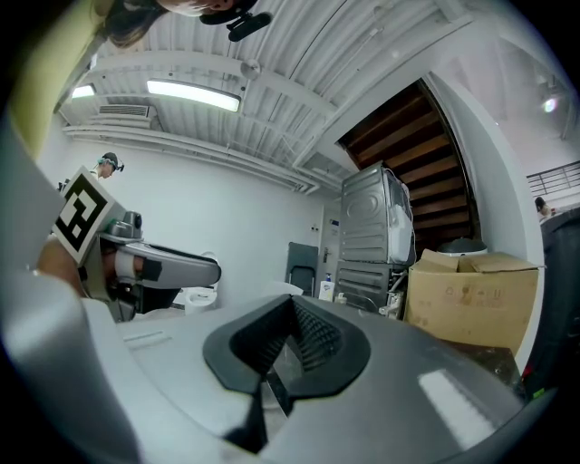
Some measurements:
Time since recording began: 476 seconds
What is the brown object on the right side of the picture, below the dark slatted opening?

A cardboard box

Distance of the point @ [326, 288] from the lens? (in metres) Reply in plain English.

Estimated at 0.83 meters.

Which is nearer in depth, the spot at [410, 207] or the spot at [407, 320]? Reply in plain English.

Looks like the spot at [407, 320].

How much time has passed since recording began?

476 seconds

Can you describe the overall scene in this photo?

This is a wide, fisheye view of an indoor room with white walls and an exposed ceiling with beams and a bright light. A gripper is in the foreground, with people wearing head-mounted gear on the left and various items along the far side. A dark slatted opening is set in the wall toward the right.

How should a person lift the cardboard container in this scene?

With both hands, supporting the bottom

